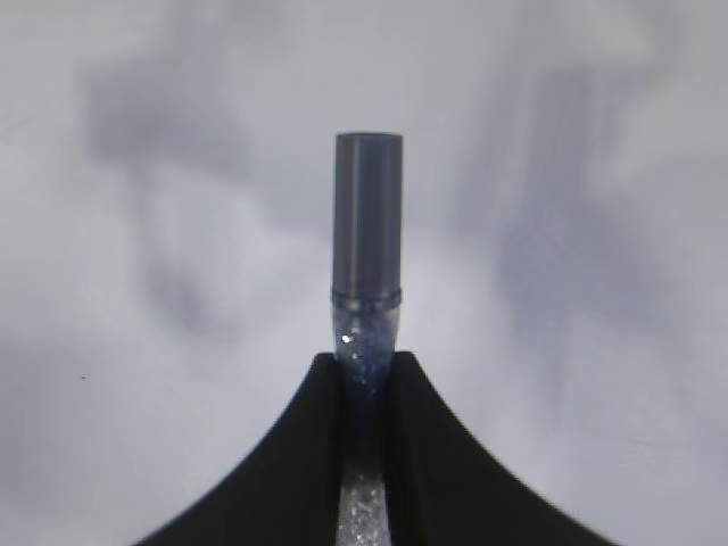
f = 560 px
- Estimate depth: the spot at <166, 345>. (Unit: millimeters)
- Roughly 177 millimeters from the viewpoint.
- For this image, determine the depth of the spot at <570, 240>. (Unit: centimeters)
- Around 16.8 centimeters.
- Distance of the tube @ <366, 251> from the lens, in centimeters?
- Its depth is about 10.2 centimeters.
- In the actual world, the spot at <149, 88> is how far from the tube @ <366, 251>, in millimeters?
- Roughly 92 millimeters.
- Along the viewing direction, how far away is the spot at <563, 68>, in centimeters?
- The spot at <563, 68> sits about 15.3 centimeters away.
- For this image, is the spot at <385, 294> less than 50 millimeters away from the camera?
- No.
